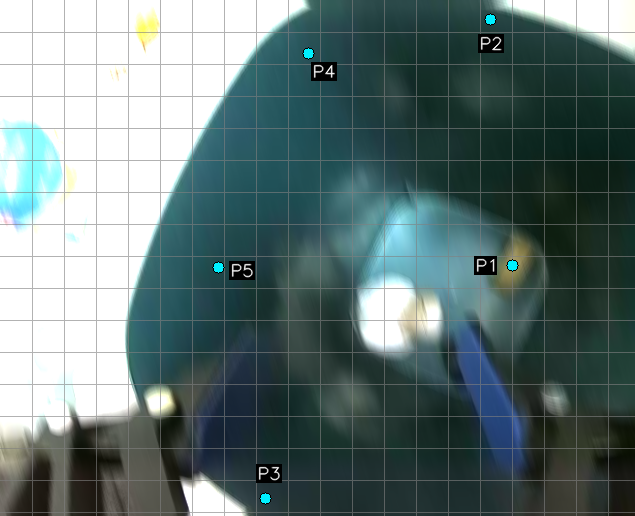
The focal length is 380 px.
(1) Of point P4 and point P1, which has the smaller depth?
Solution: point P4
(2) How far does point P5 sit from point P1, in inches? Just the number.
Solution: 10.7
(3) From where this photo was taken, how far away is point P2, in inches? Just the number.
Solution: 4.4
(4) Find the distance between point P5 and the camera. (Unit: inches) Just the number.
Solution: 7.6
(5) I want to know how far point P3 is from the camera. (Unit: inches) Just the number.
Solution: 5.2
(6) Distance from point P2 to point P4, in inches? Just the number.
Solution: 3.4
